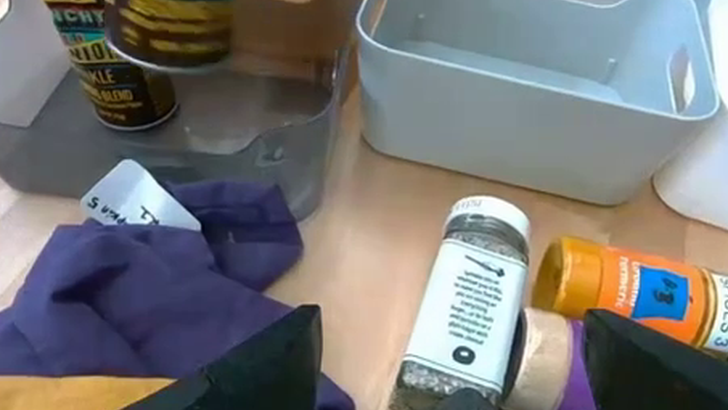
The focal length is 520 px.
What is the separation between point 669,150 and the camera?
0.281m

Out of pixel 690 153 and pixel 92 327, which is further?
pixel 690 153

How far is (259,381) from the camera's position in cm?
7.2

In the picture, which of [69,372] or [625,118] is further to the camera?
[625,118]

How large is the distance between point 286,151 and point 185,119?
125 mm

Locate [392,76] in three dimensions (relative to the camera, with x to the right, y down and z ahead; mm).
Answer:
(16, -68, 281)

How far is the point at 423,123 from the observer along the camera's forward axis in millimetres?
304

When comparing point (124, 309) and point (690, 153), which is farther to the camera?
point (690, 153)

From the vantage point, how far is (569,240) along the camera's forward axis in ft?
0.823

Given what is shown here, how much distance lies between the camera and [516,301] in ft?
0.750

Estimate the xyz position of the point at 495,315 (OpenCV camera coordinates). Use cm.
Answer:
(5.7, 4.8, 22.1)

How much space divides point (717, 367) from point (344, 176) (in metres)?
0.264

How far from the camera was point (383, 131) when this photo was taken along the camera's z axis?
1.046 feet

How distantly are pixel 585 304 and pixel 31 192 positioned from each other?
298mm

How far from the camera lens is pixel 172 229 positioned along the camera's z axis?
254 mm

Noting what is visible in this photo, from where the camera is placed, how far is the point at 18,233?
11.02 inches

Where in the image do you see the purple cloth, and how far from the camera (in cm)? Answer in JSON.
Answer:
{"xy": [148, 295], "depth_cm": 22.6}

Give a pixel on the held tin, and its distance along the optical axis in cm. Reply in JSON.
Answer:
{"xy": [175, 5], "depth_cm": 21.7}

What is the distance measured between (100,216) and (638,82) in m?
0.353
